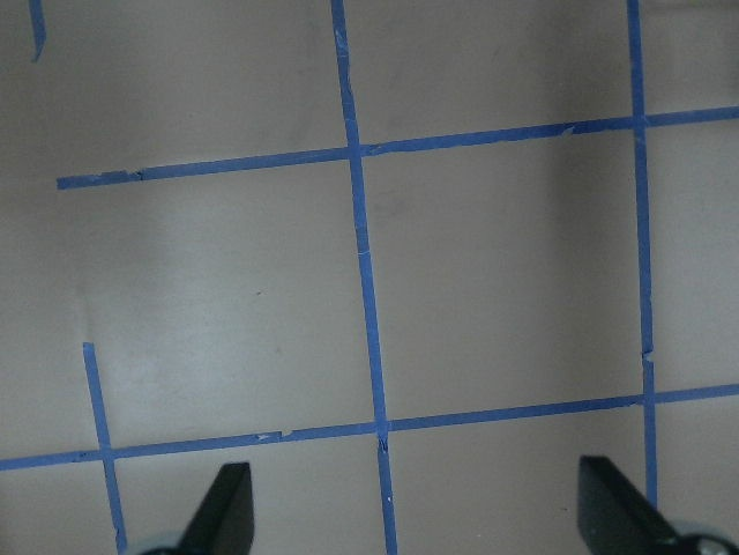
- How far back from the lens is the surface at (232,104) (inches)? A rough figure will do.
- That's 17 inches.
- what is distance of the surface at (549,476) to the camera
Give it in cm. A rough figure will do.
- Looks like 49 centimeters.
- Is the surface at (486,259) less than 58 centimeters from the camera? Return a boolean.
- true
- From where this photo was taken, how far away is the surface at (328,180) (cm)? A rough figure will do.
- It's about 45 centimeters away.
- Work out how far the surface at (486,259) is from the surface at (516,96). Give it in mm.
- Approximately 137 millimeters.
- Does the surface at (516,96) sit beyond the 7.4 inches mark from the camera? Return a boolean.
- true
